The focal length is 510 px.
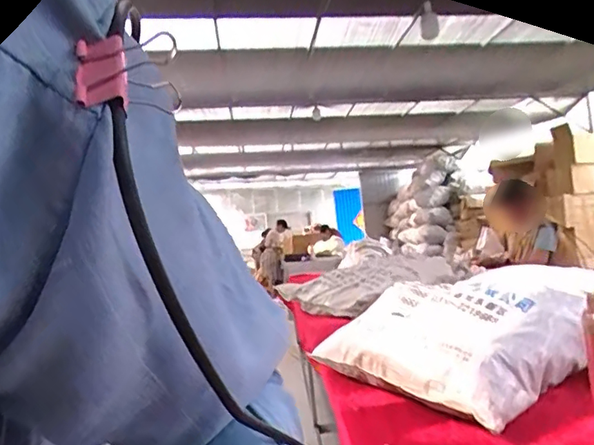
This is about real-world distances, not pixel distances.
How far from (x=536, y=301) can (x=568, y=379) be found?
0.519ft

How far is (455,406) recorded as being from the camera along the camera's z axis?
33.89 inches

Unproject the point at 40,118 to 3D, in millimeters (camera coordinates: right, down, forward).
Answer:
(-73, -30, 142)

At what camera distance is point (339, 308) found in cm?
209.9

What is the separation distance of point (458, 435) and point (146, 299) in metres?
0.847

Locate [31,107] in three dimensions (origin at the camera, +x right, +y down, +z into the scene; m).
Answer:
(-0.075, -0.033, 0.142)

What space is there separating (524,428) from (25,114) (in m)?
0.937

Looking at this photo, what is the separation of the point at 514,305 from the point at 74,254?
3.342 ft

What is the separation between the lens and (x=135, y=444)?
0.667 ft

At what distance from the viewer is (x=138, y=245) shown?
0.504ft

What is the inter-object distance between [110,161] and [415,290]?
1084 millimetres

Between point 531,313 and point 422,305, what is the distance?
20.9 cm

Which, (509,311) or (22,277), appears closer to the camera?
(22,277)

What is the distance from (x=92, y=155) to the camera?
14.1cm

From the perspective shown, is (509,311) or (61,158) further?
(509,311)

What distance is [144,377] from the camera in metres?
0.180

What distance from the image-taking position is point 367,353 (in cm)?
110.3

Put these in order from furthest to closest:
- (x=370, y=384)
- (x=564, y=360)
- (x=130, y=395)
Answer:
(x=370, y=384)
(x=564, y=360)
(x=130, y=395)

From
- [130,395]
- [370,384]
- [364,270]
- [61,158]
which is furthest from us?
[364,270]

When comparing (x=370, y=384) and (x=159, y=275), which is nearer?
(x=159, y=275)

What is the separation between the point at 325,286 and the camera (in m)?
2.354

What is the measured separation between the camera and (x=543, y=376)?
0.938m

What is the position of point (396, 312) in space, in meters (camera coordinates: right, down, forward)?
(0.219, 0.196, 1.113)
